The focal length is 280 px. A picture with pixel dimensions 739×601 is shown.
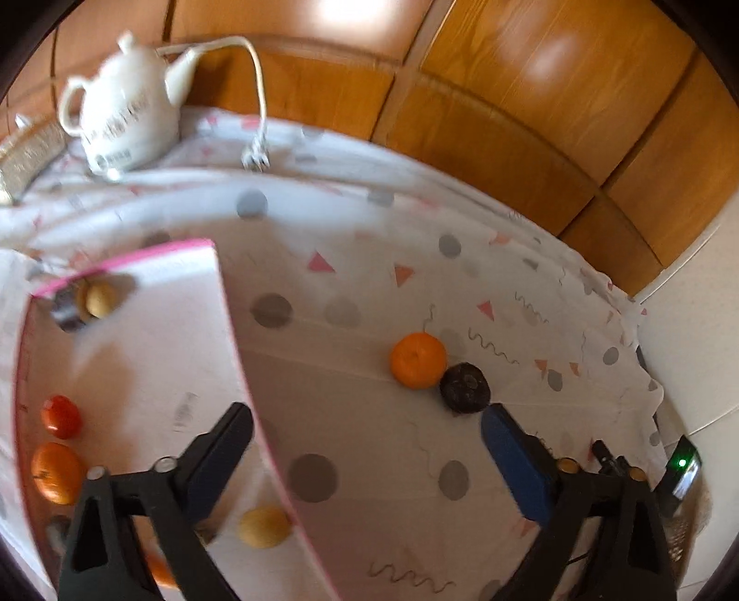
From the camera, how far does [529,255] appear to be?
0.341m

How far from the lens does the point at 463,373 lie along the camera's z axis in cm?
20.9

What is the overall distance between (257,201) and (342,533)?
0.278m

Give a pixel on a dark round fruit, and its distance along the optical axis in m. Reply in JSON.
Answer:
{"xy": [464, 387], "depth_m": 0.202}

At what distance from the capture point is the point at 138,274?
162 mm

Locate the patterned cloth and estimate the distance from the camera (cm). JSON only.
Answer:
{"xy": [370, 324], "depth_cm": 22.9}

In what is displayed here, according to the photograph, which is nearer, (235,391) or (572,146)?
(235,391)

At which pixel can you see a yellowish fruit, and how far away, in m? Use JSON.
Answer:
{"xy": [264, 526], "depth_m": 0.108}

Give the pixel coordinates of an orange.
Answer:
(57, 472)

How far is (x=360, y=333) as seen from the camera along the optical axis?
22.0 centimetres

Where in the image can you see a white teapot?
[125, 116]

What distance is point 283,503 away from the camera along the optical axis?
116 millimetres

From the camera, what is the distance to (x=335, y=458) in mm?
164

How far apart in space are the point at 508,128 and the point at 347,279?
334 mm

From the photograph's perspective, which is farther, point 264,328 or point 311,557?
point 264,328

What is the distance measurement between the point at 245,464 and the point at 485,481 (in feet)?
0.581

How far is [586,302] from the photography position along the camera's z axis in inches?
14.11

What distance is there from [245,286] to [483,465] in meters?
0.235

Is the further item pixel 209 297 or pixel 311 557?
pixel 209 297

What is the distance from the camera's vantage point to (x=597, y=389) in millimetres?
299

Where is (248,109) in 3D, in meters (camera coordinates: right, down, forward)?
(-0.176, -0.315, 0.306)

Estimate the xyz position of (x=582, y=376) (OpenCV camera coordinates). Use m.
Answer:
(0.293, 0.074, 0.300)

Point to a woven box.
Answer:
(28, 153)
